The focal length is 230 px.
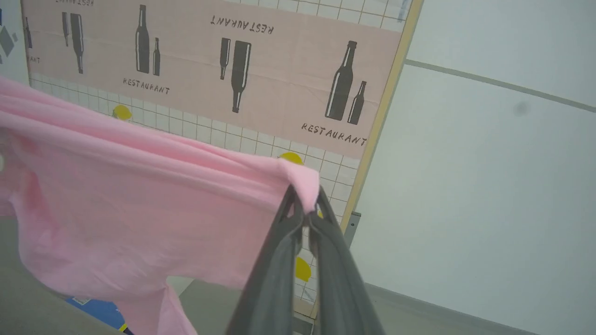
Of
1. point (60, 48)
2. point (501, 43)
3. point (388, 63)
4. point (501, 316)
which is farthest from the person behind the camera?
point (501, 316)

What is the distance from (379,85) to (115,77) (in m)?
0.793

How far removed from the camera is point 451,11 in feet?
1.920

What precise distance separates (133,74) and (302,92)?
1.750ft

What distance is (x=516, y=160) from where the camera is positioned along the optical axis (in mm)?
651

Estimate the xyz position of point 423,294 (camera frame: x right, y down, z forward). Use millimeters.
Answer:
(482, 492, 856)

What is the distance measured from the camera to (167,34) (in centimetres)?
61.9

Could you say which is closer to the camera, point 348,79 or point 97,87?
point 348,79

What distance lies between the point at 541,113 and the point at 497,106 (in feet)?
0.389

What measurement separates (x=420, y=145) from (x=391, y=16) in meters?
0.381

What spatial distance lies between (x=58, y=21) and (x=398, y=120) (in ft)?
3.750

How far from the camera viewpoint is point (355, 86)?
0.543 metres

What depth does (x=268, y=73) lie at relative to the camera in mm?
585

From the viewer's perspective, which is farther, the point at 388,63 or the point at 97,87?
the point at 97,87

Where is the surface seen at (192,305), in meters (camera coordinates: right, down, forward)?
(-0.359, 0.474, 0.761)

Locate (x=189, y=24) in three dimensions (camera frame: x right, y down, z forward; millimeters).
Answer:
(-288, -379, 598)

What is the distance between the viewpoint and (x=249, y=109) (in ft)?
2.049

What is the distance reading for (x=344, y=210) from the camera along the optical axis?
64.2 cm

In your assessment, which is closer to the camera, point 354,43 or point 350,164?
point 354,43

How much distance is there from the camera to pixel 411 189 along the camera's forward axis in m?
0.750

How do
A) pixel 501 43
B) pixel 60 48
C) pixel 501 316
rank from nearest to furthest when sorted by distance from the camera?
1. pixel 501 43
2. pixel 60 48
3. pixel 501 316

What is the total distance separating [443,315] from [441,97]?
0.823 m

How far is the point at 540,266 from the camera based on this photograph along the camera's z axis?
0.723 metres
